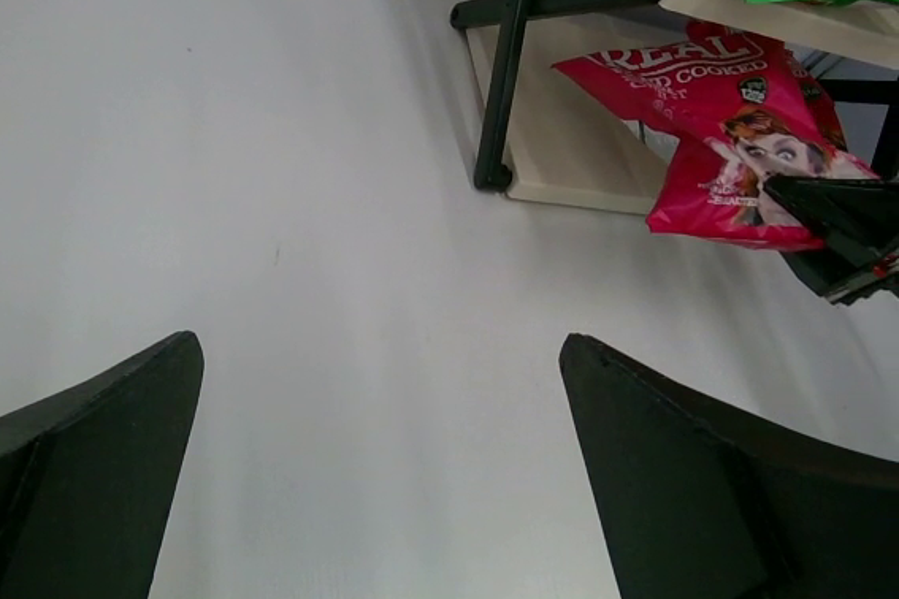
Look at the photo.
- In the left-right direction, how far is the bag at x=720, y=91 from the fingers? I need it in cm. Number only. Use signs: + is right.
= 24.0
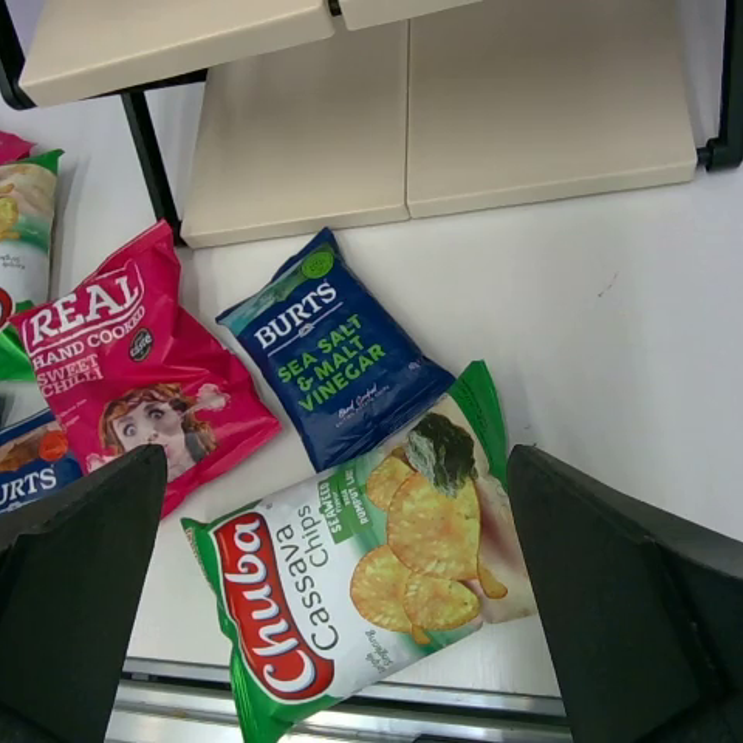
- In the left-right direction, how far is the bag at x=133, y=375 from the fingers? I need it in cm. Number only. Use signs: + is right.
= -18.5
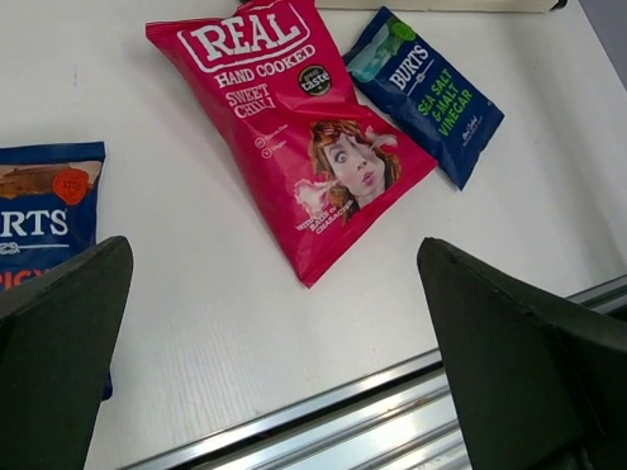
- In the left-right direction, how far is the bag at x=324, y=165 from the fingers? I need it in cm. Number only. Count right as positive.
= 3.5
